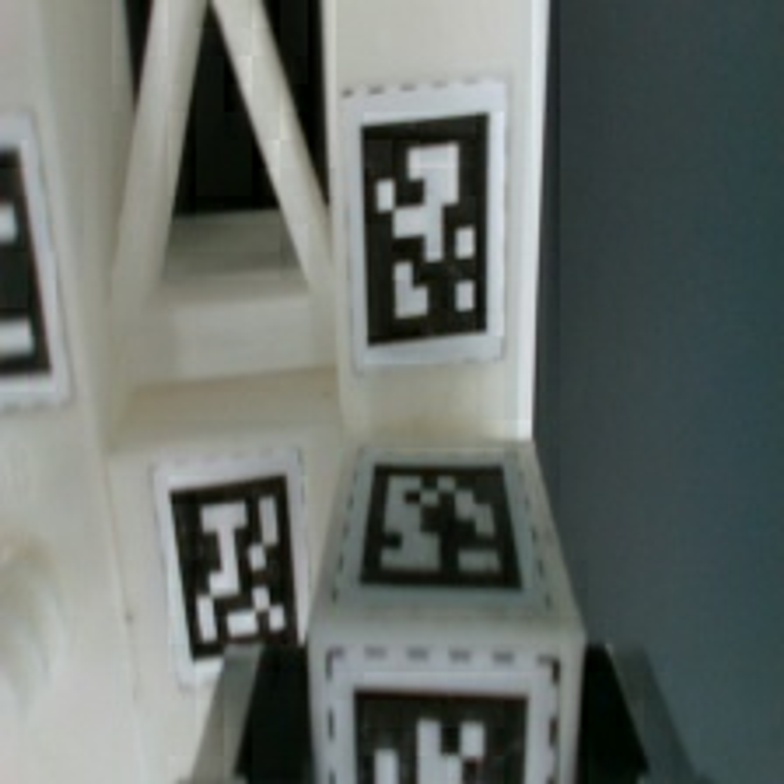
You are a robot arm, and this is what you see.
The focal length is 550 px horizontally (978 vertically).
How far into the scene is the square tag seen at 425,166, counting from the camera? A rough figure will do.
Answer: Approximately 0.09 metres.
